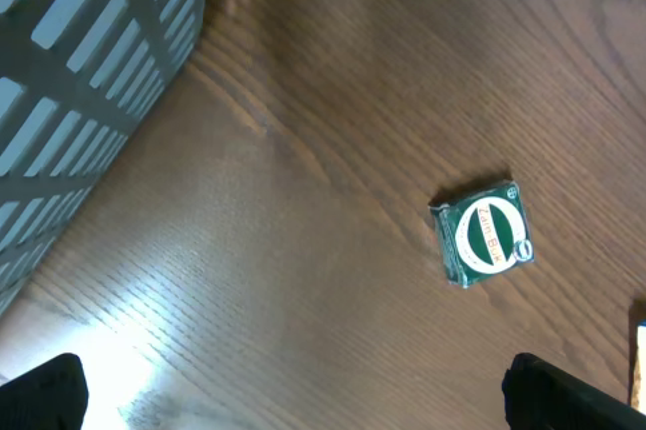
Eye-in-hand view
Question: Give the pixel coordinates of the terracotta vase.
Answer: I can't tell, because I don't see any terracotta vase.

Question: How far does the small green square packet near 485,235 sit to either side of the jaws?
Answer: From here, 14.2 cm to the right.

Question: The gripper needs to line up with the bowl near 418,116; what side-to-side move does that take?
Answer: There isn't a bowl in this view.

